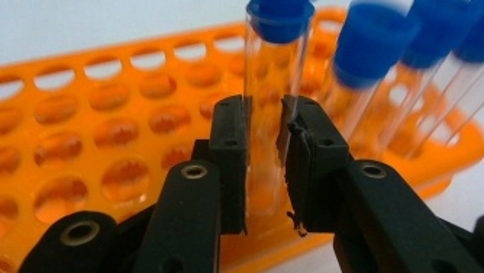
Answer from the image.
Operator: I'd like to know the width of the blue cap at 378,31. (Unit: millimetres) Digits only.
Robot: 14
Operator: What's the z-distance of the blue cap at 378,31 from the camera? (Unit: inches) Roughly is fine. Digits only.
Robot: 3
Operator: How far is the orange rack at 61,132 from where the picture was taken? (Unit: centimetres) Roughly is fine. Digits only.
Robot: 13
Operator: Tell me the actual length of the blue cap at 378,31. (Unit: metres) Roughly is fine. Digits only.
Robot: 0.02
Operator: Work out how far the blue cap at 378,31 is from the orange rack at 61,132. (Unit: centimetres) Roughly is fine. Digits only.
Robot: 12
